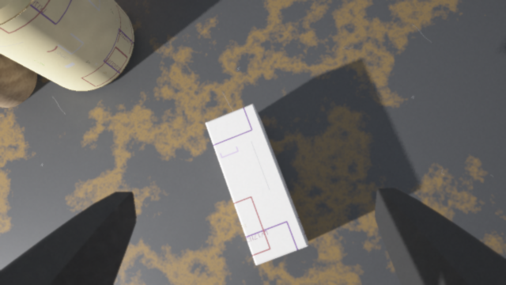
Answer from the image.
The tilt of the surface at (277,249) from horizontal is 0°.
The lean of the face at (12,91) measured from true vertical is 5°.
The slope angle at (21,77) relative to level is 85°.
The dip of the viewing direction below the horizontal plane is 77°.
